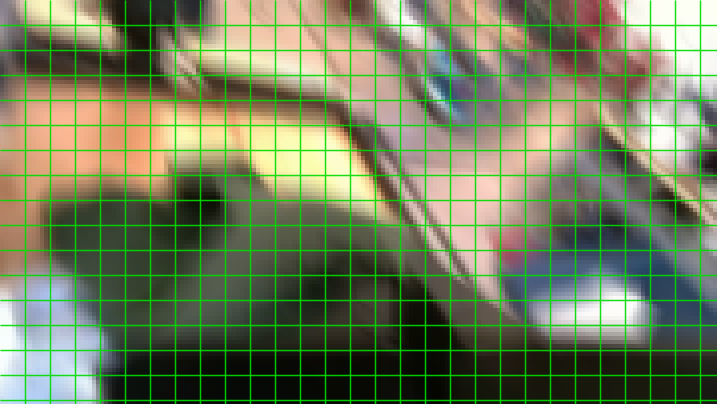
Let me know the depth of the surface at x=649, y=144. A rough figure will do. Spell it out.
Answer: Two hundred sixty-seven centimetres.
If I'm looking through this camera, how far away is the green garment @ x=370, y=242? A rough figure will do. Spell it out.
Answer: Nine centimetres.
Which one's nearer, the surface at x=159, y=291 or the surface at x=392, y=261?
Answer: The surface at x=392, y=261.
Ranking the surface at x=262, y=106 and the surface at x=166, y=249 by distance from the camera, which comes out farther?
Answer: The surface at x=262, y=106.
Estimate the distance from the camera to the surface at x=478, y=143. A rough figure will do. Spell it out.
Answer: Three hundred forty-four centimetres.
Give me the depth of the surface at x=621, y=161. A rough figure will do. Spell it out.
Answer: Two hundred eighty-one centimetres.
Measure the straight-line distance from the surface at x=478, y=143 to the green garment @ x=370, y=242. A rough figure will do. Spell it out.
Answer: Three hundred fifty-nine centimetres.
